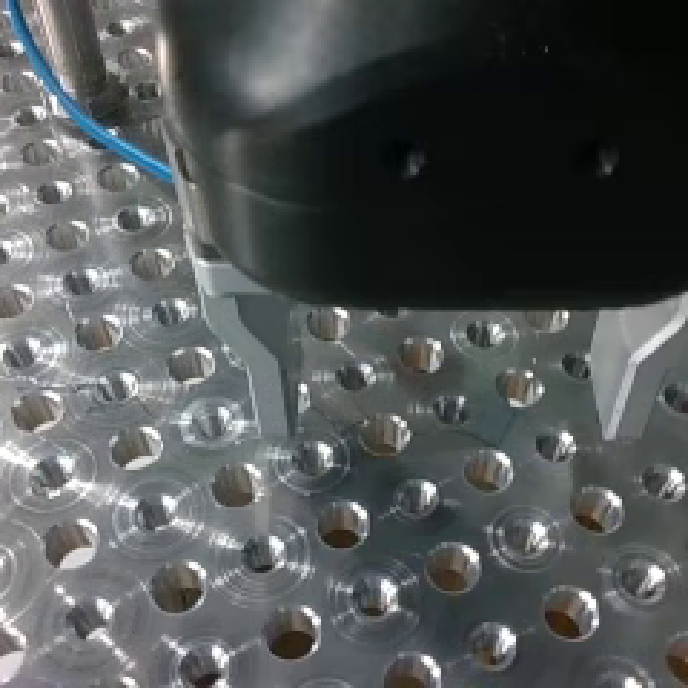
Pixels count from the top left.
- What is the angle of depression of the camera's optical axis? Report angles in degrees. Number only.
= 52
